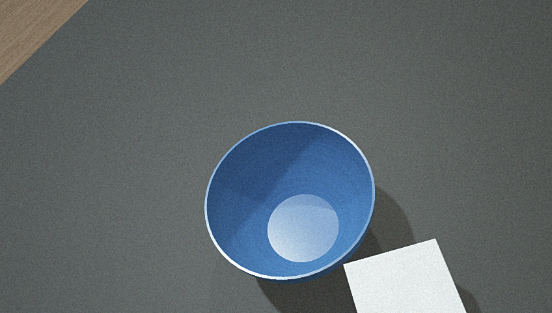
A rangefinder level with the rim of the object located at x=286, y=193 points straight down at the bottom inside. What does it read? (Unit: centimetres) 9.1
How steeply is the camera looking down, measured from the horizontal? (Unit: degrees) 57
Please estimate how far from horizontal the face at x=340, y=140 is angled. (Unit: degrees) 84
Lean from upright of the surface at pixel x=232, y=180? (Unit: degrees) 18
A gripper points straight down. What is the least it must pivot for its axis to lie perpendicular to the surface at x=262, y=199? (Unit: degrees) 52
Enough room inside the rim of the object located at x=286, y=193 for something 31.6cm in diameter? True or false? False.
